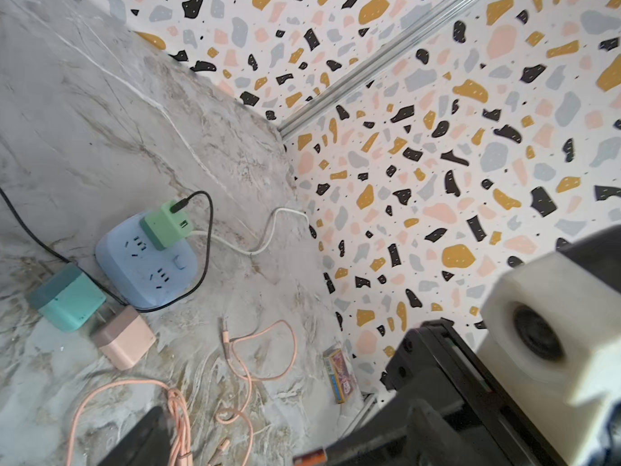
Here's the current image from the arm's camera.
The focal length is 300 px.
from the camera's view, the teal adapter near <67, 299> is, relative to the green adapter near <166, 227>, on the left.
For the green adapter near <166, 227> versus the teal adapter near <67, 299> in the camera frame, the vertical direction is up.
